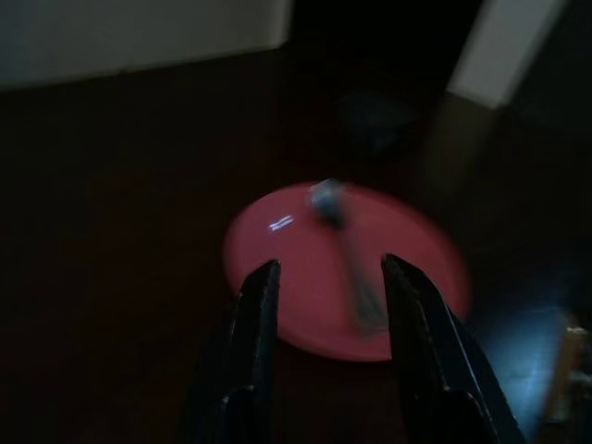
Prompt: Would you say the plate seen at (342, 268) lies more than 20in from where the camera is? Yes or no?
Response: no

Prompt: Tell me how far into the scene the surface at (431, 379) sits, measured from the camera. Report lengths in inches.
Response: Approximately 2.7in.

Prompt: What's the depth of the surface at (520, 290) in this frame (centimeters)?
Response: Its depth is about 35.9cm.

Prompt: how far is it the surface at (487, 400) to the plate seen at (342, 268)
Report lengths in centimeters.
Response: The distance is about 26.1cm.

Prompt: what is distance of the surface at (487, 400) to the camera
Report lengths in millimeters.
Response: Looks like 63mm.

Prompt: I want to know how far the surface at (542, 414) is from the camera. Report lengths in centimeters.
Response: I'd say 26.4cm.

